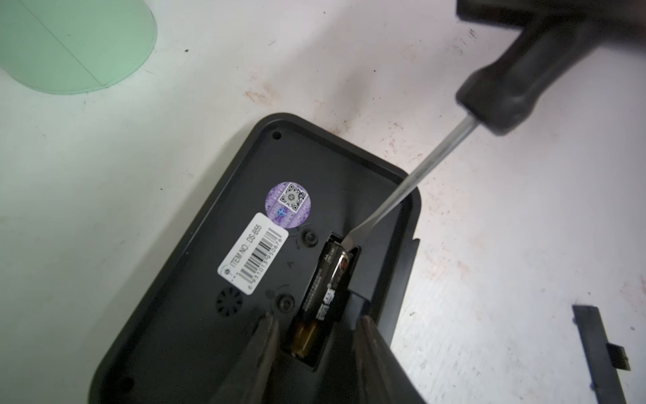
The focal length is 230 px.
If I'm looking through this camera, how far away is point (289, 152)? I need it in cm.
Looks like 12.4cm.

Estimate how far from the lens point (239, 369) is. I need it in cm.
Looks like 6.7cm.

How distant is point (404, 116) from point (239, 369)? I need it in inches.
Roughly 7.4in in a straight line.

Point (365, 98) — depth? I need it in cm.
Point (365, 98) sits about 18.7cm away.

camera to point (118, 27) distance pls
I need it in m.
0.150m, roughly.

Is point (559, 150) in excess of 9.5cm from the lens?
yes

